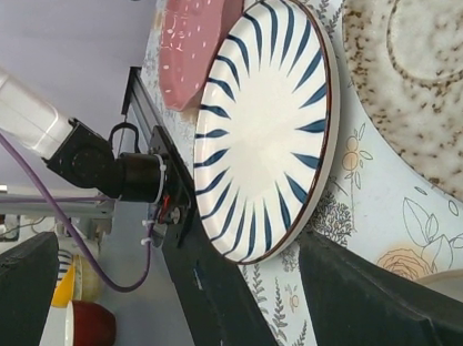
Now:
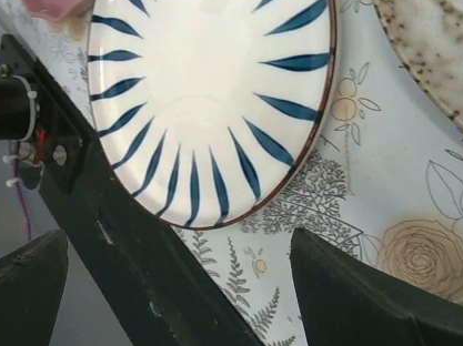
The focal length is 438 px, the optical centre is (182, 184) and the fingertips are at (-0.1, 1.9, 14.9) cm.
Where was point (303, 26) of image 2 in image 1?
[320, 98]
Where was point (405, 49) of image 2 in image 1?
[370, 106]
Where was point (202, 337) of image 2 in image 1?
out of view
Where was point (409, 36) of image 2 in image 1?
[376, 97]
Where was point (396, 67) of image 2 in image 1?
[370, 121]
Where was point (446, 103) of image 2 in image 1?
[396, 144]
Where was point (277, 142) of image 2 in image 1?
[303, 189]
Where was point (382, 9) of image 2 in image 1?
[356, 79]
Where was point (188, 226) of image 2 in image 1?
[243, 262]
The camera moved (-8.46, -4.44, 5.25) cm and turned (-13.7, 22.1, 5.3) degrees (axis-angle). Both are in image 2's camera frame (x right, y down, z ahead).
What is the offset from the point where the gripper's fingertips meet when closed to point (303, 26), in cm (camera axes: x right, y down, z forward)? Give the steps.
Match in image 1: (320, 98)
Lens distortion: small
Corrected for the turn = (320, 98) rotated by (13.7, -22.1, -5.3) degrees = (136, -18)
Parallax in x = 136 − 303 = -167 px
Pixels from centre = 136 − 182 = -46 px
Depth = (focal length × move right − pixels from centre × move ahead) / parallax = (438 × (-8.46) − (-46) × 5.25) / (-167) = (-3705.48 − (-241.5)) / (-167) = -3463.98 / (-167) = 20.7 cm
Right of the camera = (x − centre x) × depth / focal length = (303 − 182) × 20.7 / 438 = 5.7 cm
Down from the camera = (y − centre y) × depth / focal length = (26 − 184) × 20.7 / 438 = -7.5 cm
Offset = (right, down, depth) − fingertips = (5.7, -7.5, 20.7) − (-0.1, 1.9, 14.9) = (5.8, -9.4, 5.8) cm
Between the fingers? no
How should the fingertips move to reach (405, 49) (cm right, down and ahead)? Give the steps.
Match in image 1: (370, 106)
Lens distortion: small
Corrected for the turn = (370, 106) rotated by (13.7, -22.1, -5.3) degrees = (184, -8)
Parallax in x = 184 − 405 = -221 px
Pixels from centre = 184 − 182 = 2 px
Depth = (focal length × move right − pixels from centre × move ahead) / parallax = (438 × (-8.46) − 2 × 5.25) / (-221) = (-3705.48 − 10.5) / (-221) = -3715.98 / (-221) = 16.8 cm
Right of the camera ≈ 8.7 cm
Down from the camera ≈ -5.3 cm
Offset = (right, down, depth) − fingertips = (8.7, -5.3, 16.8) − (-0.1, 1.9, 14.9) = (8.8, -7.2, 1.9) cm
Between the fingers? no
